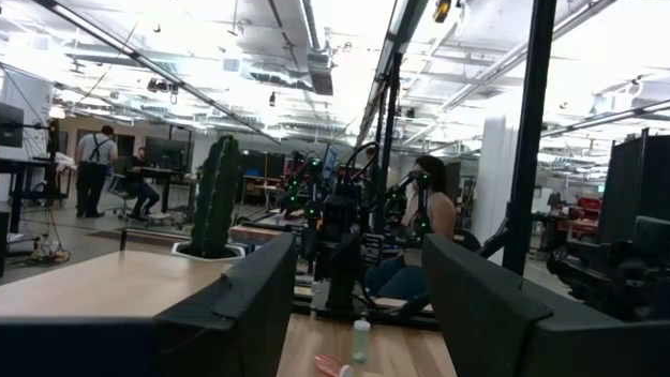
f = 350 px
So how far away from us is the surface at (x=256, y=353) in this picture? Roughly is fine.
Answer: 7 centimetres
Along the viewing direction, how far away is the surface at (x=499, y=147)? Roughly is fine.
Answer: 466 centimetres
Depth check: which is nearer the camera, the surface at (x=49, y=148) or the surface at (x=65, y=100)?
Answer: The surface at (x=49, y=148)
What's the length of the vector from the surface at (x=65, y=100) to the surface at (x=256, y=353)? Roughly is fine.
Answer: 615 centimetres
Quick one: depth of the surface at (x=154, y=48)? Roughly is fine.
Answer: 490 centimetres
how far away is the surface at (x=75, y=230) from the camera in this shot
Roughly is fine.
Answer: 431 centimetres
